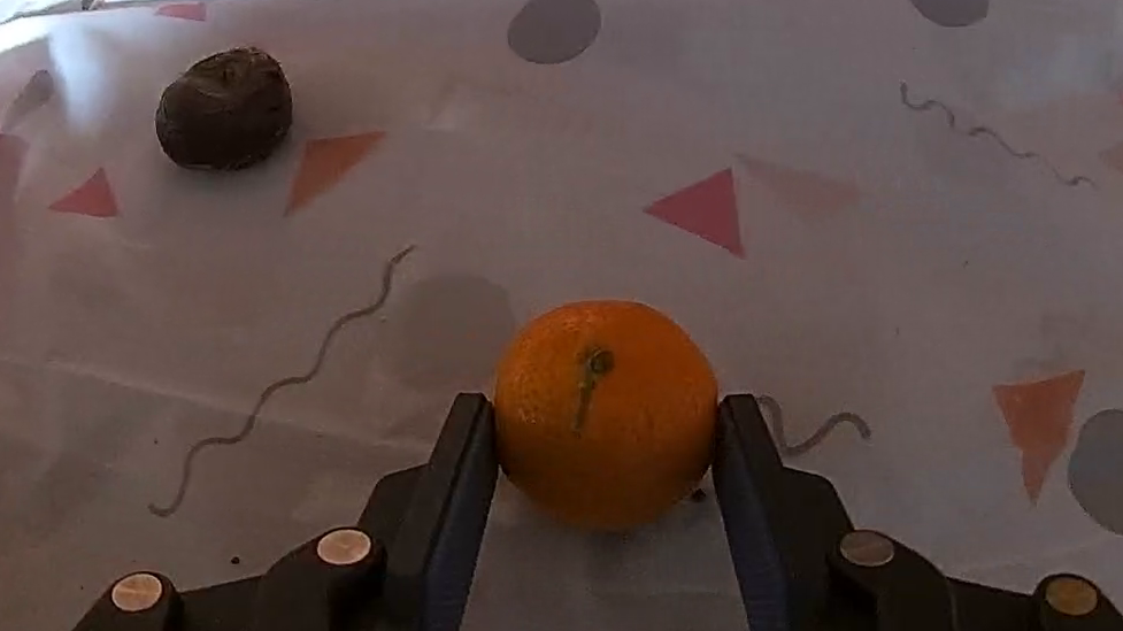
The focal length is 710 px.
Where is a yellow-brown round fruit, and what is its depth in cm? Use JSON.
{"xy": [602, 399], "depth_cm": 10.3}
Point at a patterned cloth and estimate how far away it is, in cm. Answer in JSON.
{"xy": [1075, 217], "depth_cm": 16.5}
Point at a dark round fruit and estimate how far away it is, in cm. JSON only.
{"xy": [225, 114], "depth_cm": 17.5}
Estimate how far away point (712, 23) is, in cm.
21.7
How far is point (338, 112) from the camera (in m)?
0.201
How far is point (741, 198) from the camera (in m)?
0.174
